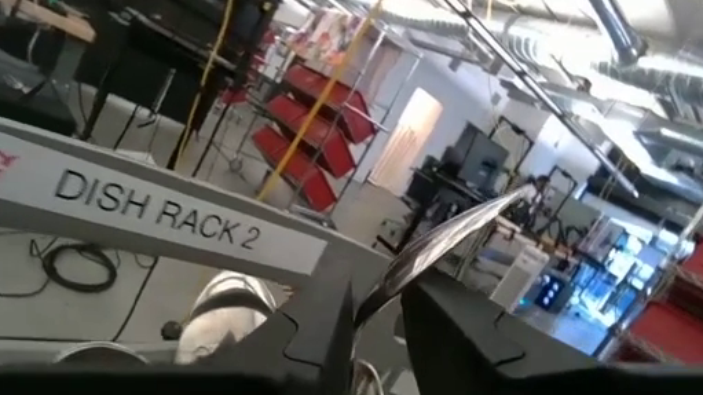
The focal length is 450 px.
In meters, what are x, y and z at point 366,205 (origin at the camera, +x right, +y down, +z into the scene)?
(0.145, 0.083, 4.394)

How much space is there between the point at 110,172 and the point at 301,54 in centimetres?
396.6

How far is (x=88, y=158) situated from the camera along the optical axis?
0.276 feet

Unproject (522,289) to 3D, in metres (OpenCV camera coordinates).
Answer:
(1.076, 0.584, 2.839)

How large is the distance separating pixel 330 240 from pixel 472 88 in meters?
4.972

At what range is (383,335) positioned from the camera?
0.167m

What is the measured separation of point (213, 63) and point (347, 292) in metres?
2.544

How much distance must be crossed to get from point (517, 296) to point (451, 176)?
4.507 feet

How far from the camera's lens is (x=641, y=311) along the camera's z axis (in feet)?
6.732

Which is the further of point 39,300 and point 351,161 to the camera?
point 351,161

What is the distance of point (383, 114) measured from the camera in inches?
141.26

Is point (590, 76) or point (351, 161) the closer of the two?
point (351, 161)

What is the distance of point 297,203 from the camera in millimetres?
3587

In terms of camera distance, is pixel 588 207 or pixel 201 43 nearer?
pixel 201 43

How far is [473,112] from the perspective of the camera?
4870 millimetres

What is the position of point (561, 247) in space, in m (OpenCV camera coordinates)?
(2.275, 0.538, 4.876)

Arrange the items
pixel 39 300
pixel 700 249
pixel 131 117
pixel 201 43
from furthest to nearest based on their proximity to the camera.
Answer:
pixel 131 117, pixel 201 43, pixel 700 249, pixel 39 300

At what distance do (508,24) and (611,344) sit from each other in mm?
3522

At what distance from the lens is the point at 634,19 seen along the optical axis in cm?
386.4

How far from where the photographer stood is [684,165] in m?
4.504

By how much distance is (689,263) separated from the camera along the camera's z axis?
196.0 cm

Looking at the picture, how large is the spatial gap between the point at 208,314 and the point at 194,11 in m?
2.506

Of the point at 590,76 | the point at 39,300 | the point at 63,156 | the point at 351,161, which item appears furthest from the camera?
the point at 590,76
